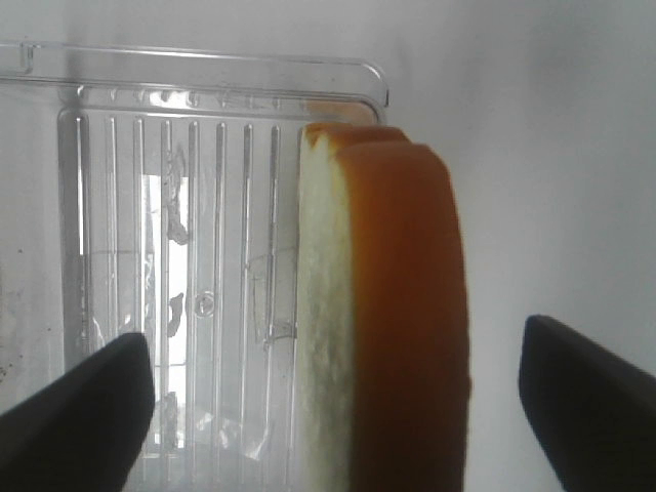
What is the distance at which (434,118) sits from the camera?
0.21 metres

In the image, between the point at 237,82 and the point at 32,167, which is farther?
the point at 32,167

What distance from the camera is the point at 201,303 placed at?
22.4 cm

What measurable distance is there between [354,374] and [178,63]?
0.13 m

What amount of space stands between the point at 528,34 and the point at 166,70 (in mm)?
142

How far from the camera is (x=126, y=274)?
0.22m

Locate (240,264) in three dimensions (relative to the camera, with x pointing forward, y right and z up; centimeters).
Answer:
(22.1, -3.8, -1.6)

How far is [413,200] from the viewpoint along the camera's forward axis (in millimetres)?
87

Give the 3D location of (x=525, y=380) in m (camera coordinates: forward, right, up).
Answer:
(0.118, 0.045, -0.035)

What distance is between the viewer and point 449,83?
211 millimetres

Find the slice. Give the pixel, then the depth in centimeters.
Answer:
(379,308), 8.2 centimeters

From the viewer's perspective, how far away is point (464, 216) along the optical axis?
0.22 meters

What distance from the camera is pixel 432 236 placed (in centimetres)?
8.5

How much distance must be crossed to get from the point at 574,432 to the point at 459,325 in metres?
0.04

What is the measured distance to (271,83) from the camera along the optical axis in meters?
0.17

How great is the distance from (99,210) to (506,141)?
17.3 centimetres

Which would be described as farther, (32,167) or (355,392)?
(32,167)

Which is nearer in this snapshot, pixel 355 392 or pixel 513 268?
pixel 355 392
